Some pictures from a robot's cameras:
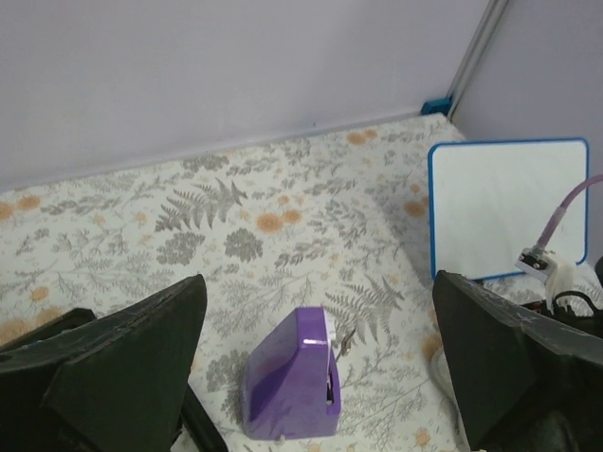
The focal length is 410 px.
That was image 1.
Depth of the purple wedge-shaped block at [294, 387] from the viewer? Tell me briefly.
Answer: Looks like 364mm.
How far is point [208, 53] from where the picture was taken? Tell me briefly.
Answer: Estimated at 618mm.
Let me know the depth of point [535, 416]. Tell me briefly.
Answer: It's 84mm away.
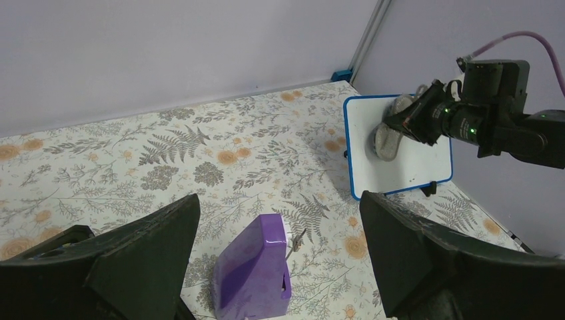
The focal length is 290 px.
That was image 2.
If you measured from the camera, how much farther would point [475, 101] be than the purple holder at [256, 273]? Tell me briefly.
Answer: Estimated 79mm.
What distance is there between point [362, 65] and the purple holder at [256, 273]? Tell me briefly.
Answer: It's about 810mm.
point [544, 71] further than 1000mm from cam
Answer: No
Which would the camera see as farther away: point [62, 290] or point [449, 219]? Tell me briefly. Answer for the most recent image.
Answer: Point [449, 219] is the more distant one.
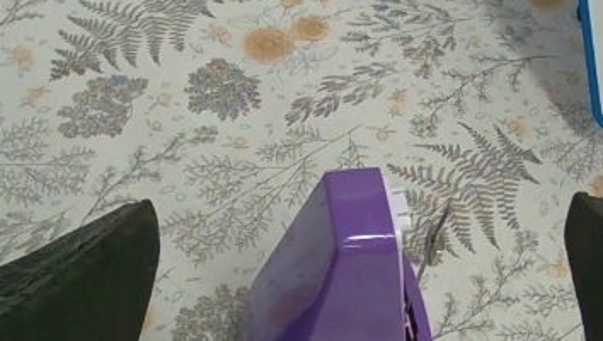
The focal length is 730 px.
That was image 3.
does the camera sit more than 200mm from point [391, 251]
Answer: Yes
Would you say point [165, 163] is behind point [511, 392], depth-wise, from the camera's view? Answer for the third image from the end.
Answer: Yes
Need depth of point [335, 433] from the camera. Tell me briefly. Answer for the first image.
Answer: It's roughly 458mm from the lens.
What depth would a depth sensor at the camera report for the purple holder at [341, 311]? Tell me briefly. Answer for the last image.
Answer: Looks like 321mm.
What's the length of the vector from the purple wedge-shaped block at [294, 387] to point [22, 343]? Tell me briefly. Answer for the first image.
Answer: About 292mm apart.
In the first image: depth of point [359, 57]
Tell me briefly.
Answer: 747mm, roughly.
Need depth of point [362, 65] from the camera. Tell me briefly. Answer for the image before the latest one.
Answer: About 933mm.
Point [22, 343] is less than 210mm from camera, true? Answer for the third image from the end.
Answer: No
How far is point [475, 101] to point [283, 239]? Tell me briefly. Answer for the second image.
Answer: The distance is about 332mm.
